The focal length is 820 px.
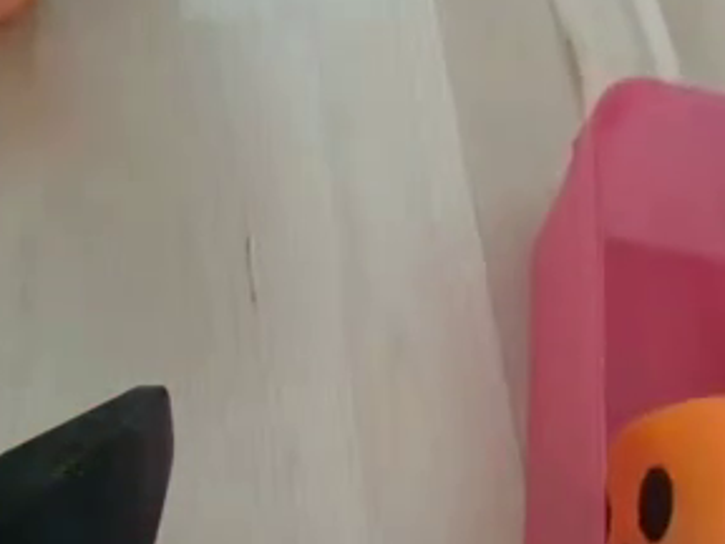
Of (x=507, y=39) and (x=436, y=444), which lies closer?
(x=436, y=444)

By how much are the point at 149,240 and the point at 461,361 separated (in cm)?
10.0

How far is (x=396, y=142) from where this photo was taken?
276 mm

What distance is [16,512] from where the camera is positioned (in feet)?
0.239

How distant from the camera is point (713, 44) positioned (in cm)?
32.1

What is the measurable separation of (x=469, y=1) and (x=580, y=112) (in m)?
0.061

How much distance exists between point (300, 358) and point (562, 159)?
0.388ft

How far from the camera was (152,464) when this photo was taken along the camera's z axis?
0.101 metres

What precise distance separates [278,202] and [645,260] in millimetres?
120

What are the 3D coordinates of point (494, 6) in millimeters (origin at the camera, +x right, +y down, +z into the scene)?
(51, -101, 311)

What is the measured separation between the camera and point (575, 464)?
18.9 cm

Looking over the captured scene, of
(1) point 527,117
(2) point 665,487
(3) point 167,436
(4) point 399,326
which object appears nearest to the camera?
(3) point 167,436

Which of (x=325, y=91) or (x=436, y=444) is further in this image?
(x=325, y=91)

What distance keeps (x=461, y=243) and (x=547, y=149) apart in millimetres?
52

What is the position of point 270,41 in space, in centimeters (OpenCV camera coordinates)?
(-3.1, -8.0, 28.7)

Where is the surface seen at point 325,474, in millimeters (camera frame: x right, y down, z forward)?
(-10, 56, 224)

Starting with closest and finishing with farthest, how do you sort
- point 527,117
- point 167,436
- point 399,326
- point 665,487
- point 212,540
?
1. point 167,436
2. point 665,487
3. point 212,540
4. point 399,326
5. point 527,117

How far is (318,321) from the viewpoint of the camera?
9.60 inches

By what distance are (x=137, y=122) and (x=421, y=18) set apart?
4.35 inches

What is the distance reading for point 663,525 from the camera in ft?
0.557

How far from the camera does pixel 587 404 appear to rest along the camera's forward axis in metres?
0.183

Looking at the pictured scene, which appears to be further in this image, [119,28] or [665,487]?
[119,28]

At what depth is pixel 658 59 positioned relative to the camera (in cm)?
31.3
